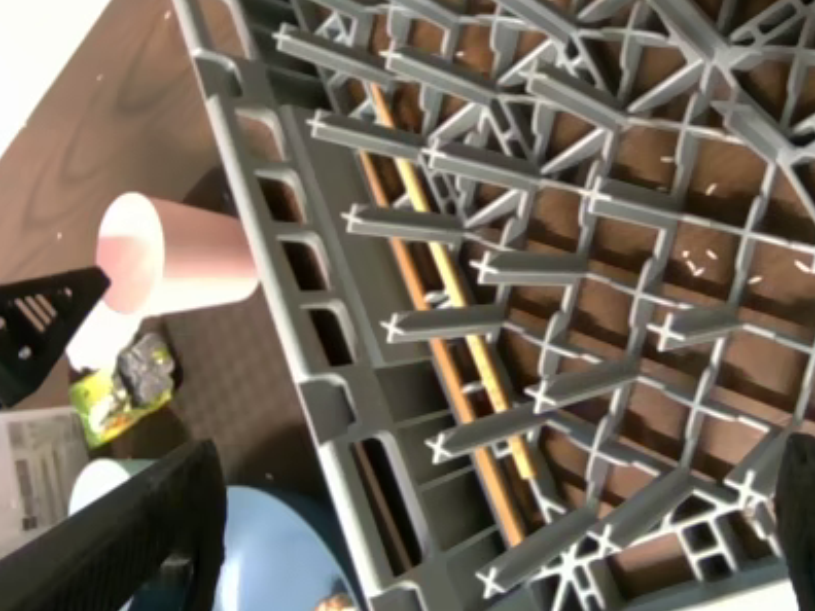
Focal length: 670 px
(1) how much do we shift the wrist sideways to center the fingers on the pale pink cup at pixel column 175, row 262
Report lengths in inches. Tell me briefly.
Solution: Looks like 7.8 in left.
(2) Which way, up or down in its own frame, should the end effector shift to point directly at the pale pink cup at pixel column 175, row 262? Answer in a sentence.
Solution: Move the gripper down.
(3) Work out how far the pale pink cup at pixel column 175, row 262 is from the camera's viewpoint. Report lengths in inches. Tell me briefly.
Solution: Roughly 15.5 in from the viewpoint.
